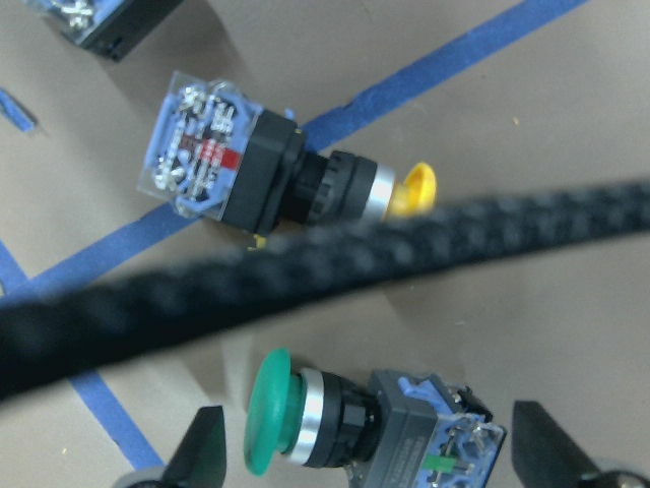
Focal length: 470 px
If the robot picked up the yellow cap at (413, 197), which horizontal direction would it need to carry it to reach the green cap at (276, 404)? left
To steer the gripper away from the green cap at (276, 404), which vertical direction in the image is correct? down
To put the green cap at (276, 404) at the yellow cap at (413, 197), which way in the frame must it move? Answer with up or down. up
